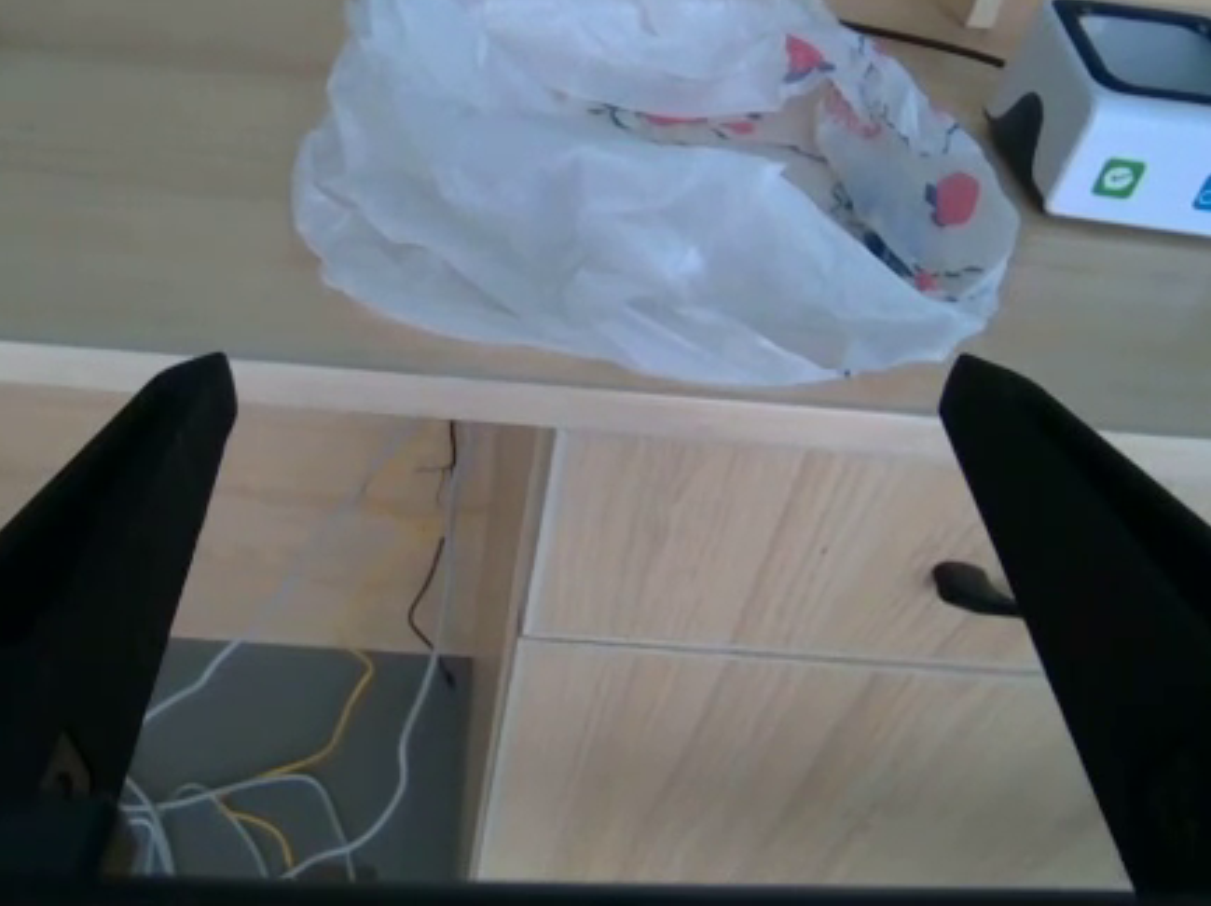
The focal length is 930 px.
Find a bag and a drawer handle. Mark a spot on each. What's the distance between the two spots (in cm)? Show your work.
Bag: pixel (630, 174), depth ≈ 24.0 cm
Drawer handle: pixel (966, 588), depth ≈ 38.0 cm
Difference in the image plane ≈ 20.2 cm
Depth difference = 38.0 − 24.0 = 14.0 cm
Total distance = √(difference in the image plane² + depth difference²) = √(20.2² + 14.0²) = 24.6 cm
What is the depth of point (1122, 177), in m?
0.426
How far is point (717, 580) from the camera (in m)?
0.394
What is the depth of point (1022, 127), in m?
0.468
